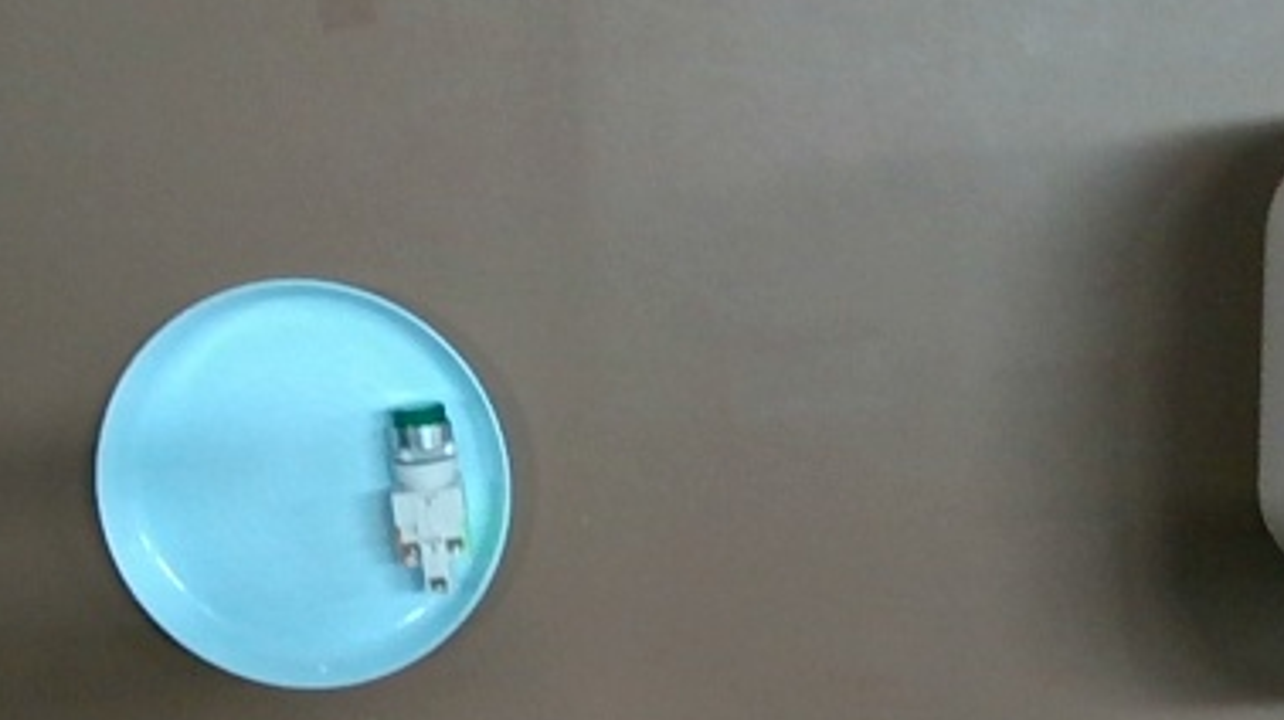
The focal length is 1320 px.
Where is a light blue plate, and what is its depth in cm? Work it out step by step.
Position in the image: (242, 453)
Opposite edges: (155, 337), (450, 632)
Size in the image = √((450 − 155)² + (632 − 337)²) = 417 px
Real size ≈ 18.6 cm
Distance from the camera = focal length × real size ÷ size in the image = 1320 × 18.6 ÷ 417 = 58.9 cm
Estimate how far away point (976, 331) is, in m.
0.569
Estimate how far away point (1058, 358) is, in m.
0.569
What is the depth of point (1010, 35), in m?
0.548
